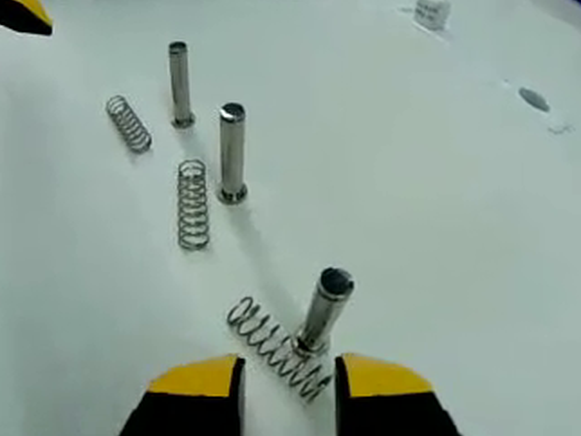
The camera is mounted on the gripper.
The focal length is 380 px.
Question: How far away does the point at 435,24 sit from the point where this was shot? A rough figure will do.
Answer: Along the camera's viewing axis, the point at 435,24 is 39 cm out.

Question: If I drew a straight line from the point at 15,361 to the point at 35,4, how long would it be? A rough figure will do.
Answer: From the point at 15,361 to the point at 35,4 it is 22 cm.

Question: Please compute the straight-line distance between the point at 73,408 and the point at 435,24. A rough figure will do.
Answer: Measured point to point, the point at 73,408 and the point at 435,24 are 49 cm apart.

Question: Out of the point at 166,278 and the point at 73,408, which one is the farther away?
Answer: Checking the point at 166,278 against the point at 73,408, the farther from the camera turns out to be the point at 166,278.

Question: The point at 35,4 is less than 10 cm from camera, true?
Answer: Nope.

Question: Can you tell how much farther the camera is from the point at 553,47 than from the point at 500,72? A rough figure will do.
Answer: How much farther the point at 553,47 is than the point at 500,72 from the camera: 11 cm.

